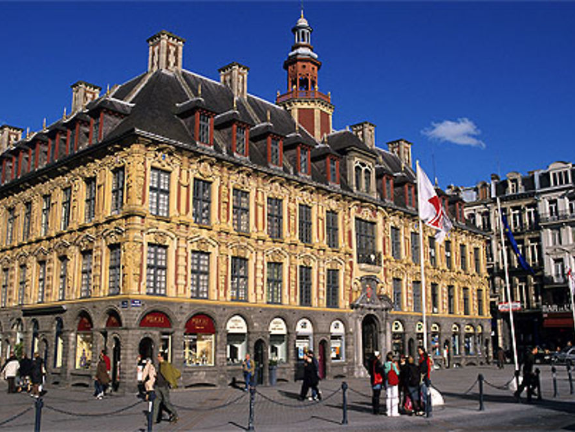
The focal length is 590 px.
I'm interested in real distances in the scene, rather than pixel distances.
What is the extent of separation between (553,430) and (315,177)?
23.8 metres

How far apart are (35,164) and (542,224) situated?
46.7m

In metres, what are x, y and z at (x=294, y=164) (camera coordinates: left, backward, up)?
(-0.42, -35.21, 3.03)

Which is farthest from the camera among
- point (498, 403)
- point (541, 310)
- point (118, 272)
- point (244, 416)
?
point (541, 310)

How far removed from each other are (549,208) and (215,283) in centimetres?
4236

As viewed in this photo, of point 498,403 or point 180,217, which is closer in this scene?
point 498,403

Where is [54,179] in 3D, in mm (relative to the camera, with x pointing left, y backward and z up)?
(12623, -31881, 1999)

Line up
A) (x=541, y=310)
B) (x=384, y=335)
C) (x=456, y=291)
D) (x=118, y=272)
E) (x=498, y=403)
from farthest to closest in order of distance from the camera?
(x=541, y=310)
(x=456, y=291)
(x=384, y=335)
(x=118, y=272)
(x=498, y=403)

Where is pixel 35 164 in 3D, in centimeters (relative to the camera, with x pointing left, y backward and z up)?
(1466, -3415, 301)

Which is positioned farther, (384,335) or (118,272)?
(384,335)

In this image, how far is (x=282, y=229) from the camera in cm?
3319

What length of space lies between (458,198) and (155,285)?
32.7m

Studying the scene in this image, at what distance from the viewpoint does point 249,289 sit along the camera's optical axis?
30.7 meters

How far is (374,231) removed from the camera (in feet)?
132

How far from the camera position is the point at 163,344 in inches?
1044

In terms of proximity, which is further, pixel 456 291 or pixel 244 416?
pixel 456 291

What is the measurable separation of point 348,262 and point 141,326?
51.4 feet

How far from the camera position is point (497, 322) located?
62130mm

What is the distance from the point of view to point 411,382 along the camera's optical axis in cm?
1829

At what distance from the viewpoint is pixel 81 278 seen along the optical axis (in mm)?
28859

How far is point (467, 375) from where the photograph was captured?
123ft

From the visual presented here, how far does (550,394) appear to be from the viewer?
79.3 feet

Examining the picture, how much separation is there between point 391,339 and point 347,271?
6095mm
